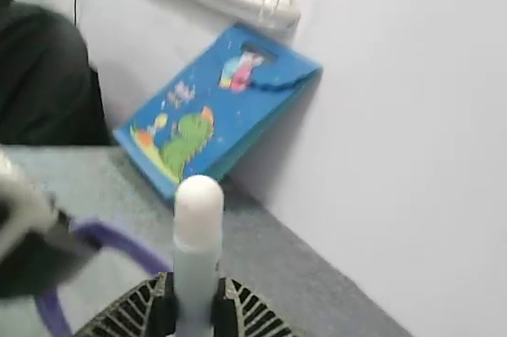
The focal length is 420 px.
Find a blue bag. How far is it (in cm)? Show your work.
Pixel: (218, 112)
Edge pixels: (145, 175), (286, 47)
Size in the image = sqrt((286 - 145)^2 + (175 - 47)^2) = 190 px
Actual size: about 25.1 cm
Distance from the camera = focal length * actual size / size in the image = 420 * 25.1 / 190 = 55.5 cm
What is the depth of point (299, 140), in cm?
56.6
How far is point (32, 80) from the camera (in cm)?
76.9
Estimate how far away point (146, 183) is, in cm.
57.8
